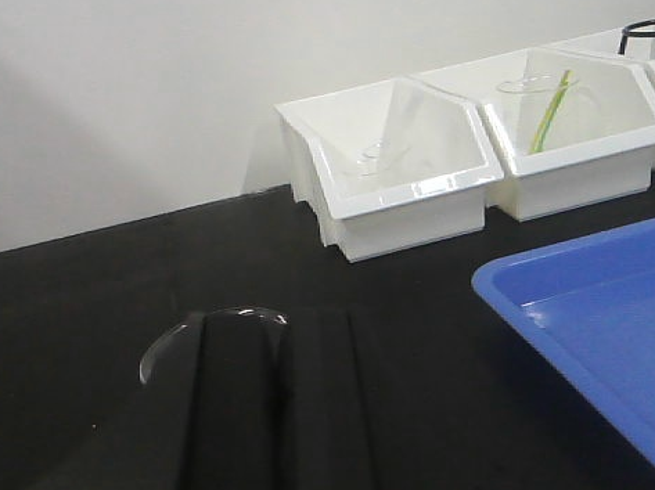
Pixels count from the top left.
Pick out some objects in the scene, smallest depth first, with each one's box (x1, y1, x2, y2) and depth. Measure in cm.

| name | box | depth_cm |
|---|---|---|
| green stick | [529, 69, 572, 154] | 68.3 |
| white plastic bin | [277, 78, 503, 262] | 76.3 |

